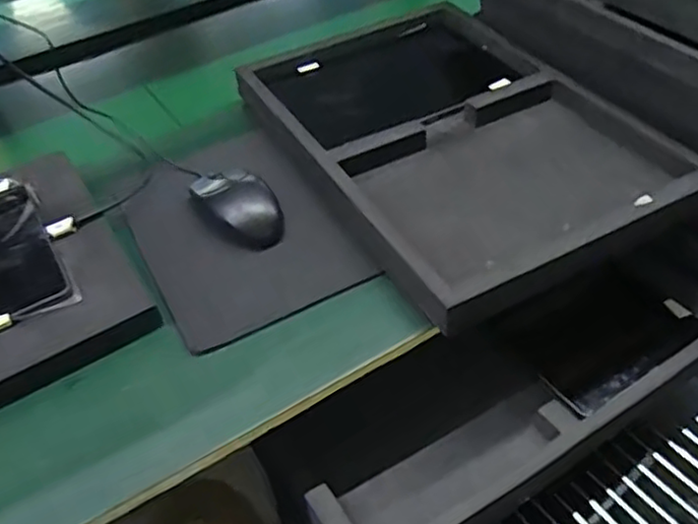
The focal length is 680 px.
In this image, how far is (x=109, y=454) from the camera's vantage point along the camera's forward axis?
0.459m

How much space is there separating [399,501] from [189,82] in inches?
21.70

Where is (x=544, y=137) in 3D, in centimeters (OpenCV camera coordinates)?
(19.5, -12.4, 67.8)

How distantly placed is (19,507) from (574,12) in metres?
0.645

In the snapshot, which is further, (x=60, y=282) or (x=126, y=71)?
(x=126, y=71)

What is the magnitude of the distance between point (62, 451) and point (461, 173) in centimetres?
41.0

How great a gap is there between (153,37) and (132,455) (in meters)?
0.680

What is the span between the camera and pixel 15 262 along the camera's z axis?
0.554m

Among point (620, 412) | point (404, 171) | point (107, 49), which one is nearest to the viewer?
point (620, 412)

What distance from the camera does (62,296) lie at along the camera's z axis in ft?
1.729

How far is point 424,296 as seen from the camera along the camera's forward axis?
20.92 inches

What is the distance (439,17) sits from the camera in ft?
2.659

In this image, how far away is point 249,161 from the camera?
66.7 centimetres

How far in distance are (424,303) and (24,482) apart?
0.304 m

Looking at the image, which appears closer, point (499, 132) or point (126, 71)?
point (499, 132)

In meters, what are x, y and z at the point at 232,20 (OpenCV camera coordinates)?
(-0.176, -0.363, 1.018)

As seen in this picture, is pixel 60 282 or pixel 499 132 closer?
pixel 60 282

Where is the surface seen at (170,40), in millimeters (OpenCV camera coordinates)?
(-257, -319, 975)

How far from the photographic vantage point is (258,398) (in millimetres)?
496

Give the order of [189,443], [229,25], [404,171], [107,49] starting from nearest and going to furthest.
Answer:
[189,443] → [404,171] → [107,49] → [229,25]

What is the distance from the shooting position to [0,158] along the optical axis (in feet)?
2.510

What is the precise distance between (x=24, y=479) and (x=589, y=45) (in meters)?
0.626

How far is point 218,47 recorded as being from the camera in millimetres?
1034
